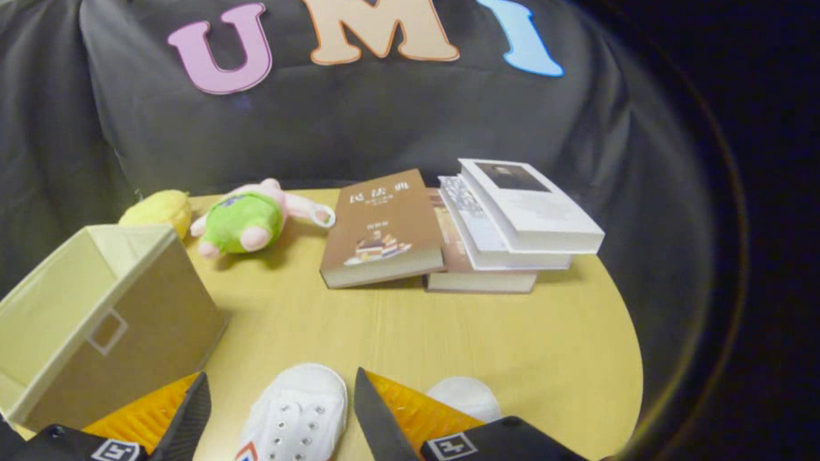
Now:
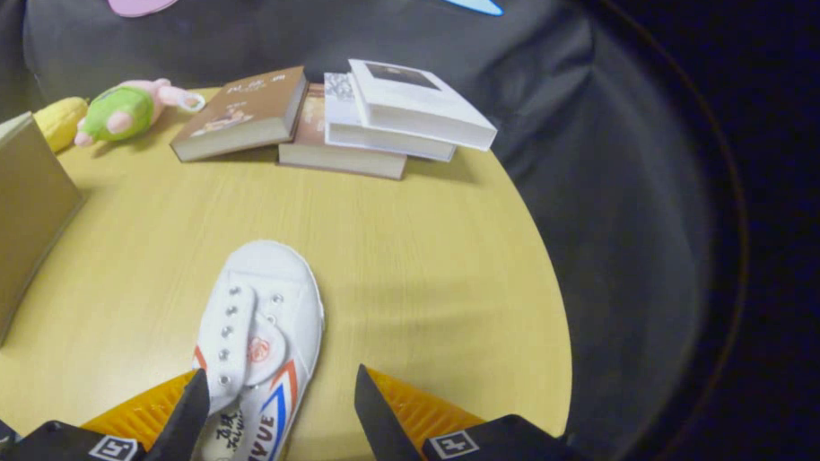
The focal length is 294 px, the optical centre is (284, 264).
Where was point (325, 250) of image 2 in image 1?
[489, 374]
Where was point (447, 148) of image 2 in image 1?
[566, 258]
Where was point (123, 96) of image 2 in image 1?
[253, 206]
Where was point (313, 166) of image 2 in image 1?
[458, 290]
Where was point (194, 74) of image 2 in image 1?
[291, 175]
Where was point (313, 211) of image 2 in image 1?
[473, 337]
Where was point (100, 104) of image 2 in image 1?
[225, 211]
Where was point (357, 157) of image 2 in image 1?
[498, 279]
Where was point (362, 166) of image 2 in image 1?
[501, 286]
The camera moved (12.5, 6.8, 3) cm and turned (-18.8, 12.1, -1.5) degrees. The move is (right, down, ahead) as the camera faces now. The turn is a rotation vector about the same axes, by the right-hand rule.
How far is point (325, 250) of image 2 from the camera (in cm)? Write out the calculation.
Same point in image 1: (489, 374)
Lens distortion: too large to triangulate
Estimated depth ≈ 29.3 cm
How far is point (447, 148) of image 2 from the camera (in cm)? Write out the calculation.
Same point in image 1: (566, 258)
Lens distortion: too large to triangulate
Estimated depth ≈ 29.5 cm
